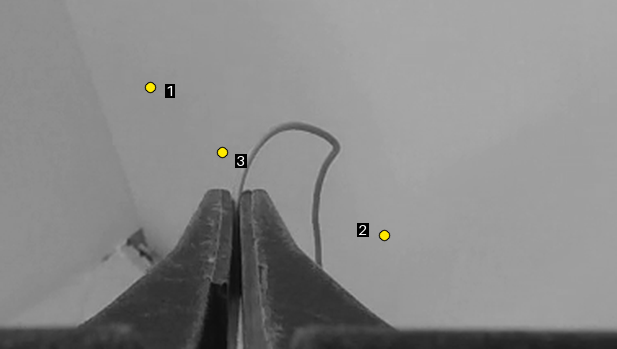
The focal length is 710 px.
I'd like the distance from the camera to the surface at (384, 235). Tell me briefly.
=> The depth is 49.7 cm.
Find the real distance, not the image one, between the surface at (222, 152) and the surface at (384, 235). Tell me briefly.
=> It's about 18.5 cm.
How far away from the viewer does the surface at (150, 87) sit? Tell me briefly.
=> Somewhere near 65.6 cm.
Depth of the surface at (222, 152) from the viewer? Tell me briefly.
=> The surface at (222, 152) sits about 61.8 cm away.
